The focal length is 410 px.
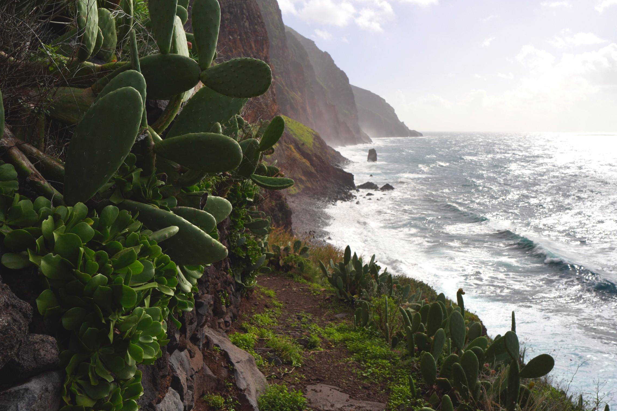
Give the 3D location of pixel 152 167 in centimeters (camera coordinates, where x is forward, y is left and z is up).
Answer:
(262, 100, 24)

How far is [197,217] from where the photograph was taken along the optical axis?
2703 mm

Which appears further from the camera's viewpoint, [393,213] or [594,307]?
[393,213]

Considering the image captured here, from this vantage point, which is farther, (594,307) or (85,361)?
(594,307)

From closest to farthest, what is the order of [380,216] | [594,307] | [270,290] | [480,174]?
[270,290] < [594,307] < [380,216] < [480,174]

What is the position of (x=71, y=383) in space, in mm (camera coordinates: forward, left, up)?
(1683, 969, -731)

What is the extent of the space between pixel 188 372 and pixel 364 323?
130 inches

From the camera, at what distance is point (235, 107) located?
3117mm

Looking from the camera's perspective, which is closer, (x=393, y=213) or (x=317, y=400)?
(x=317, y=400)

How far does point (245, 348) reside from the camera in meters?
4.30

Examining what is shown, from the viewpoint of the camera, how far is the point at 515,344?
347 cm

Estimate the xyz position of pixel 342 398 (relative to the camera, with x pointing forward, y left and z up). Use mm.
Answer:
(3872, -321, -1836)

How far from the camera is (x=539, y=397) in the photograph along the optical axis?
3.64m

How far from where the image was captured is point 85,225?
1.80 metres

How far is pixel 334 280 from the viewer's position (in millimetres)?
6884

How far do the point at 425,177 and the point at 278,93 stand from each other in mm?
23149

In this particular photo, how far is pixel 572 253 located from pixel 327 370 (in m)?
18.3

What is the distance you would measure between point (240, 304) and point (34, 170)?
3.46 metres

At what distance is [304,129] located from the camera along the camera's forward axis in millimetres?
39856

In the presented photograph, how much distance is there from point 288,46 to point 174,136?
81.2 m

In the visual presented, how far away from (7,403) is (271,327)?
3815mm

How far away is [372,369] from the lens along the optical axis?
457 cm

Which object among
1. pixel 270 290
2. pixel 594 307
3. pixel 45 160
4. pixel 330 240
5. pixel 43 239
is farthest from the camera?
pixel 330 240
